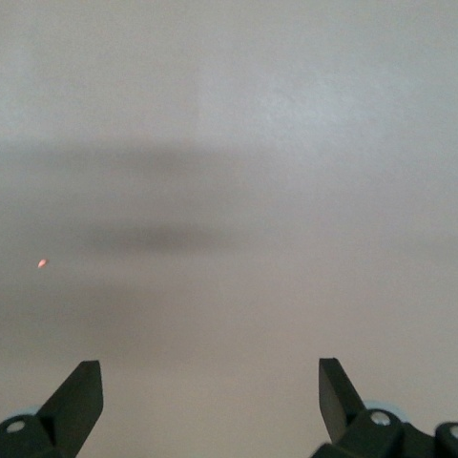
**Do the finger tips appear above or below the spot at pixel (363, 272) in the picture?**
Below.

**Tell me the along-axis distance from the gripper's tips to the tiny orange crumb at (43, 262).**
33.3 centimeters.

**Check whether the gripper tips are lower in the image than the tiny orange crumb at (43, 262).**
Yes.

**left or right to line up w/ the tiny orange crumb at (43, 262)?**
Left.

